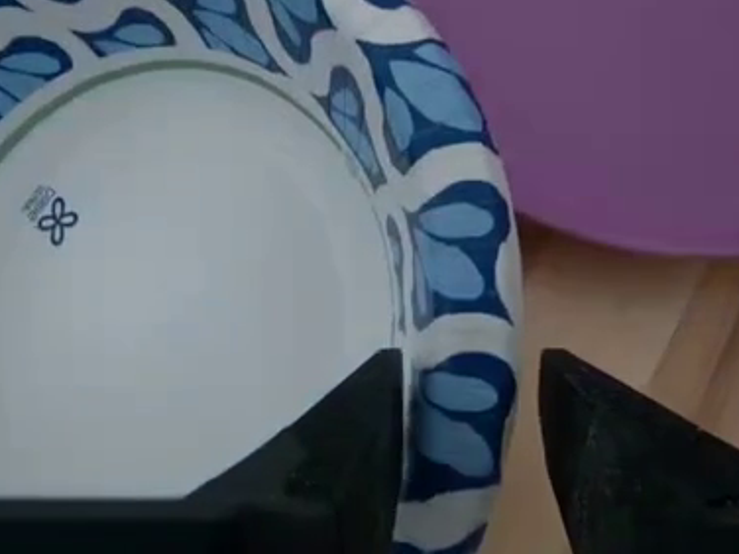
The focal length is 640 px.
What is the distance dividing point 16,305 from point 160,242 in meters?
0.035

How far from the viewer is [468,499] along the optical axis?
0.301 ft

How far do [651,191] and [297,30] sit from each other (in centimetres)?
11.4

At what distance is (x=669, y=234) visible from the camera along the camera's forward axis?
0.159 metres

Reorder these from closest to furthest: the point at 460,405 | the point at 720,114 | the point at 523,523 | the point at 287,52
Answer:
the point at 460,405 < the point at 287,52 < the point at 523,523 < the point at 720,114

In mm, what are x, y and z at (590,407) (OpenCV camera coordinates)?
(29, 17, 80)

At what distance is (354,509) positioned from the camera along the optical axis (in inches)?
2.59

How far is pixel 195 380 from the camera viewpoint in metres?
0.136

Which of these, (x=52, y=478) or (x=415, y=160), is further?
(x=52, y=478)

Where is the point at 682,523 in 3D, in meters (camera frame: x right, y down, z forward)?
(0.030, 0.024, 0.058)

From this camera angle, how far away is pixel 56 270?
145 millimetres

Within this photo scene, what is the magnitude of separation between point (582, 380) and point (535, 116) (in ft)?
0.387

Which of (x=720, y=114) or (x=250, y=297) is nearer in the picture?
(x=250, y=297)

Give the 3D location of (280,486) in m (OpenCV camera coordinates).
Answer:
(-0.009, 0.020, 0.063)

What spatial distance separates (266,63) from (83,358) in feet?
0.242

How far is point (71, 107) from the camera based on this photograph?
0.478ft

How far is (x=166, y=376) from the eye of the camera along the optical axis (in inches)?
5.41

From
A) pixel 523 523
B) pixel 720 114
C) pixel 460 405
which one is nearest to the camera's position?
pixel 460 405

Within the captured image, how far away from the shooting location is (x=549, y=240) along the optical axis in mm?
179

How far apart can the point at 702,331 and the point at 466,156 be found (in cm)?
11.3

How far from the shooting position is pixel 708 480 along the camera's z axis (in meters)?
0.061

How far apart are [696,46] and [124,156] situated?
16.8 centimetres

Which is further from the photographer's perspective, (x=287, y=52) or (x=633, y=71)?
(x=633, y=71)
